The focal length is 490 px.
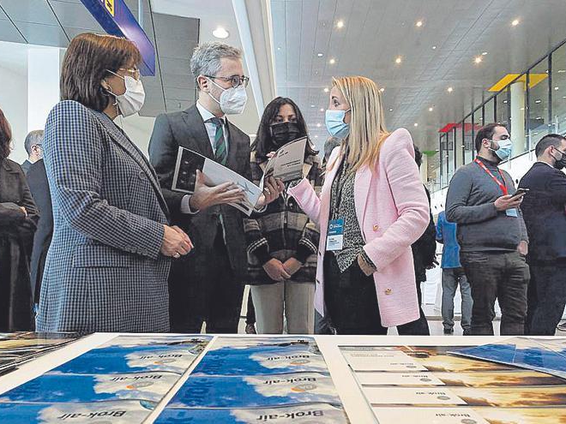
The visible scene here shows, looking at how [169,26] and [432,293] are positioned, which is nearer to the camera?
[169,26]

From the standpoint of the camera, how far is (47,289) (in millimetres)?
1193

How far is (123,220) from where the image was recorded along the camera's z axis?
116 cm

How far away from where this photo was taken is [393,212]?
1.56 metres

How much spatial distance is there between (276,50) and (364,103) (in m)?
8.61

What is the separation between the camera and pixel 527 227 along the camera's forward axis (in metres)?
2.90

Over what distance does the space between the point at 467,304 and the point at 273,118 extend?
3.19 m

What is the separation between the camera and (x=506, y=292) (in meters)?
2.61

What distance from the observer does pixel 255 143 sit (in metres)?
2.15

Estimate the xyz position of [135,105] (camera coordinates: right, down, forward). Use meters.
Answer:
(-0.45, -0.33, 1.50)

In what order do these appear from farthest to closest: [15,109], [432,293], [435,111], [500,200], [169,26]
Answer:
[435,111] > [432,293] > [15,109] > [169,26] > [500,200]

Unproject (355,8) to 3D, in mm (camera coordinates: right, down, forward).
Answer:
(1201, -3382, 8107)

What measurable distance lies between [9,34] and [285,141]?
4857 millimetres

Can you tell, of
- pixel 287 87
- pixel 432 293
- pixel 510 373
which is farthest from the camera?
pixel 287 87

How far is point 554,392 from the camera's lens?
579 mm

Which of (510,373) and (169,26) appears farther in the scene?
(169,26)

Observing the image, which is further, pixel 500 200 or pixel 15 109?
pixel 15 109

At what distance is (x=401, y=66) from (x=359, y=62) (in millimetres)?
971

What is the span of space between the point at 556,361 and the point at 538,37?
10859 millimetres

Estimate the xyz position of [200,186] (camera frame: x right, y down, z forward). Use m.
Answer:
(-0.25, -0.08, 1.51)

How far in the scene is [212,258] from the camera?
1629 millimetres

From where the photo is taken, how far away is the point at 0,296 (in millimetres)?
1888

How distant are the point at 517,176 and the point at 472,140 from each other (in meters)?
2.15
